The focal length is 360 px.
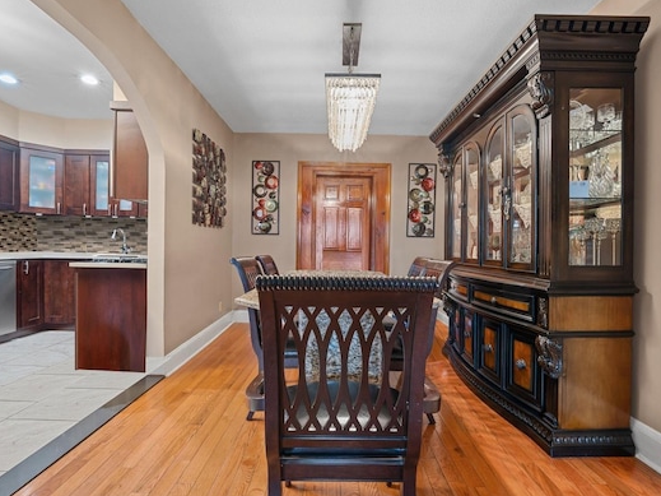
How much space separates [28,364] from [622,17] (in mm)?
4921

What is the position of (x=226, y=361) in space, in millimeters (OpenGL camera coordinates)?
(-950, -1035, -3282)

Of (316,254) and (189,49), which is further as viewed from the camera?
(316,254)

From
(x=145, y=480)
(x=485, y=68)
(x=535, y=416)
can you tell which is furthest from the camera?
(x=485, y=68)

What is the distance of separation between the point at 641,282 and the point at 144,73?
338cm

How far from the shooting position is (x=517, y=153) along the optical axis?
7.38 feet

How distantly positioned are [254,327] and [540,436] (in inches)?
66.7

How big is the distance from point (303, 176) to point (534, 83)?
3413 mm

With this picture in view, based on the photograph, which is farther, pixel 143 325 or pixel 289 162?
pixel 289 162

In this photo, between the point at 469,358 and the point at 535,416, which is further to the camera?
the point at 469,358

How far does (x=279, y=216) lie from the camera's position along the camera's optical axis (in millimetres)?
4977

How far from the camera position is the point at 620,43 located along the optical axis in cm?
184

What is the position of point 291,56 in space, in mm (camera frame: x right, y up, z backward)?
(-319, 1550, -2922)

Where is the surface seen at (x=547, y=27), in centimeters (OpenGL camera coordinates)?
(110, 112, -181)

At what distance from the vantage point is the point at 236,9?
233cm

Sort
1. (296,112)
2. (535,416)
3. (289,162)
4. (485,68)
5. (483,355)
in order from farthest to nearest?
(289,162)
(296,112)
(485,68)
(483,355)
(535,416)

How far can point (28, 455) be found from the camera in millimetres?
1821

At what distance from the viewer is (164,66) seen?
9.58ft

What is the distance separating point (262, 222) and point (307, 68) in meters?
2.34

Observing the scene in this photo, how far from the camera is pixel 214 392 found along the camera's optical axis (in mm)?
2615

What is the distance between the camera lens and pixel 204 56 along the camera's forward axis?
2.97 m

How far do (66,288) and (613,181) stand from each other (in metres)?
5.45

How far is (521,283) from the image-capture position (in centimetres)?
204
